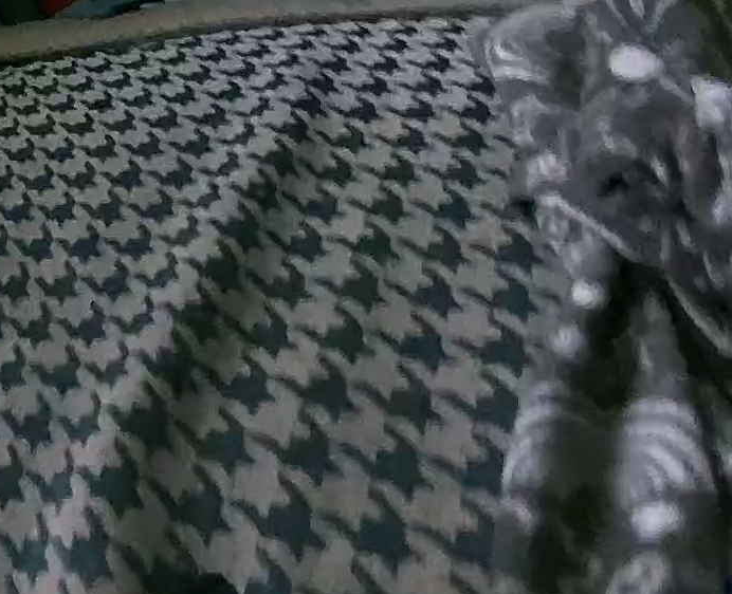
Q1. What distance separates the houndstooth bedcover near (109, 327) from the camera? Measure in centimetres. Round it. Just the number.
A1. 26

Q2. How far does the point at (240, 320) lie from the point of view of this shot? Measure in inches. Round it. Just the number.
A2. 10

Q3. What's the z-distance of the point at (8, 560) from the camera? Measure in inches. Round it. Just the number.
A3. 8

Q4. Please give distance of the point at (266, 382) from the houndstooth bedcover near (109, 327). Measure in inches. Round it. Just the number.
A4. 3

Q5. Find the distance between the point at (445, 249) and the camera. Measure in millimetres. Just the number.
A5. 264

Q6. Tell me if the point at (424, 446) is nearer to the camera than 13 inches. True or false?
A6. True

